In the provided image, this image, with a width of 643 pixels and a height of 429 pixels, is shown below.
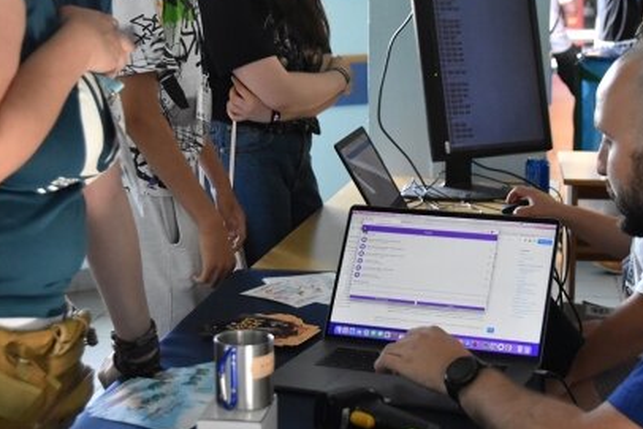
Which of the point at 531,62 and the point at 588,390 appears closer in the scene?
the point at 588,390

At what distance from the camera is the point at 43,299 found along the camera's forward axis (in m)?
1.19

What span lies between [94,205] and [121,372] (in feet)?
0.81

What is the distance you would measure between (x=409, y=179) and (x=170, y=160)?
1.23 m

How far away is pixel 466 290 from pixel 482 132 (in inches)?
41.9

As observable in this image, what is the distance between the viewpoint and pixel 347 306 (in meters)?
1.74

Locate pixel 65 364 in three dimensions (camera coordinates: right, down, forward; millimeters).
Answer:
(-271, 159, 1216)

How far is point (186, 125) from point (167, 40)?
19 cm

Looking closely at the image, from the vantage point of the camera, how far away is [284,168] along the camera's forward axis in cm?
263

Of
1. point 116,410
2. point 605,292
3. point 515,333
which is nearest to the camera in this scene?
point 116,410

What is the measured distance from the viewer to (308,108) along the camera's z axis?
2.55m

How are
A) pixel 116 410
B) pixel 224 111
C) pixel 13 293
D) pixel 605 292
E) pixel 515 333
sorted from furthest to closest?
1. pixel 605 292
2. pixel 224 111
3. pixel 515 333
4. pixel 116 410
5. pixel 13 293

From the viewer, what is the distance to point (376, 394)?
1.41 m

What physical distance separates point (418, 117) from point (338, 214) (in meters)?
0.55

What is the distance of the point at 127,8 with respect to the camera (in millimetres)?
2011

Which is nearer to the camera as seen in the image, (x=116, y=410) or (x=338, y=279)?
(x=116, y=410)

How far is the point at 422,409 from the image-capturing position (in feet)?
4.83

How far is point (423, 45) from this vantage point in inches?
98.5

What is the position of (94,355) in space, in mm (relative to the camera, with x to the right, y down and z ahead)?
(-756, 468, 3819)

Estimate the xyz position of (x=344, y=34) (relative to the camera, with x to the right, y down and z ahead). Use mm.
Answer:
(109, -853, 5370)

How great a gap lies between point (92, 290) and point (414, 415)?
11.8ft

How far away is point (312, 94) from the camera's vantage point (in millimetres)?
2532

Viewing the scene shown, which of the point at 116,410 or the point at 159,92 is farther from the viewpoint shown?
the point at 159,92
